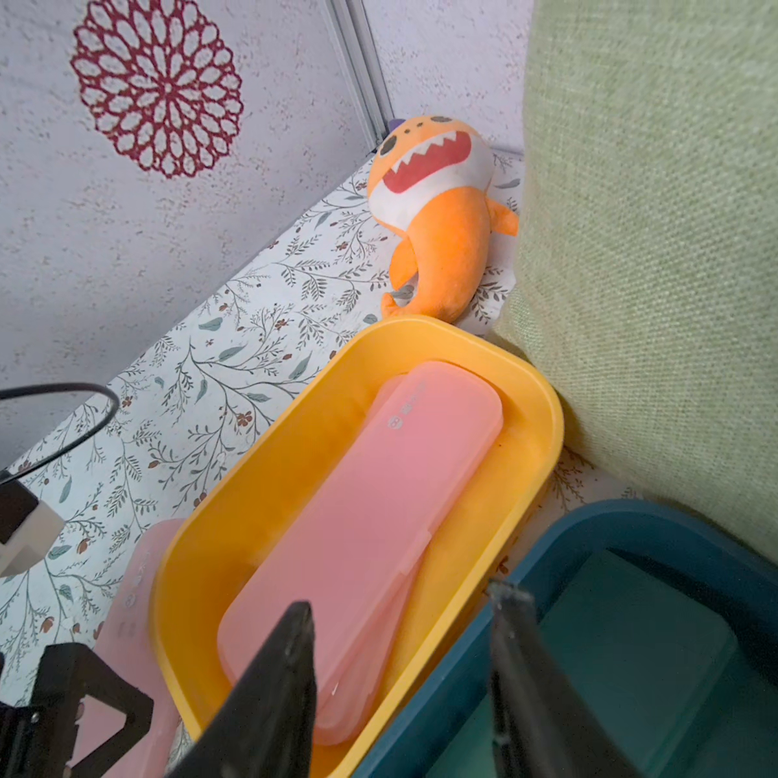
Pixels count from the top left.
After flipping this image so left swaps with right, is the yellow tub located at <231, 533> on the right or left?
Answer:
right
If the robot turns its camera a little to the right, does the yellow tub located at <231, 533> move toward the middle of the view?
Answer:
no
